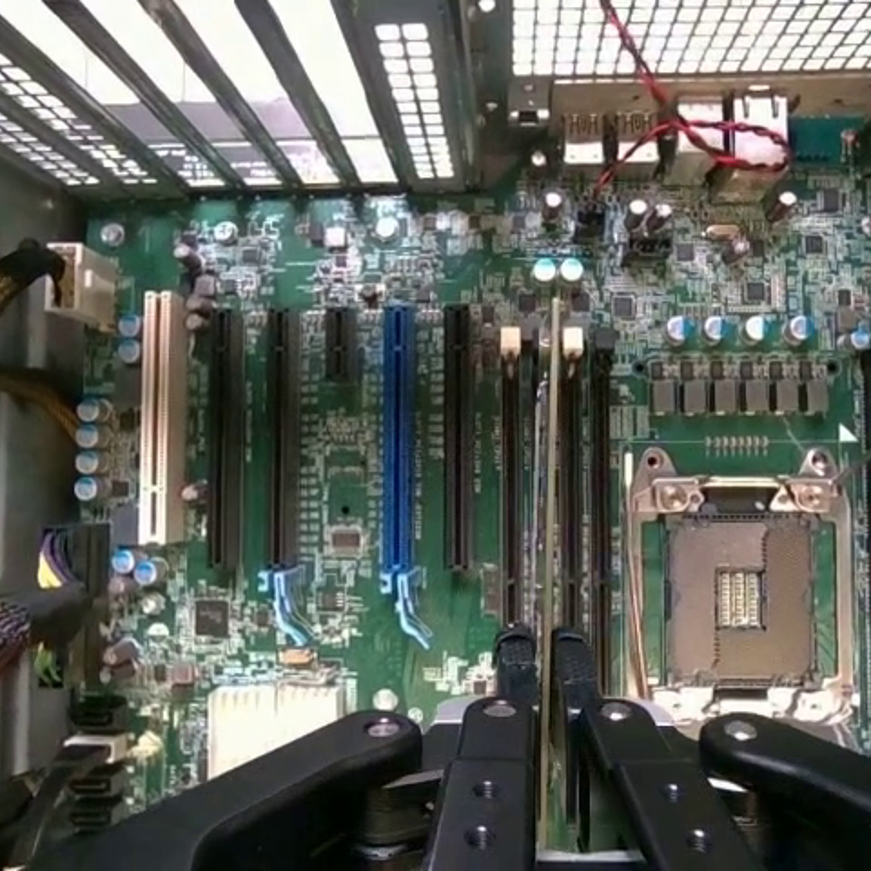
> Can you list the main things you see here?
I see a green motherboard with expansion slots, memory slots, a CPU socket, capacitors and cables, inside a metal case, plus a black gripper holding a thin upright board.
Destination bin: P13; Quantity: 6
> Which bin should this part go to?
Bin P13
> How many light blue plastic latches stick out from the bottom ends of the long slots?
There are two light blue latches.
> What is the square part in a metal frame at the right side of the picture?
An empty CPU socket
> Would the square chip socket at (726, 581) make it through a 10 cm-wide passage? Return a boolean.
True
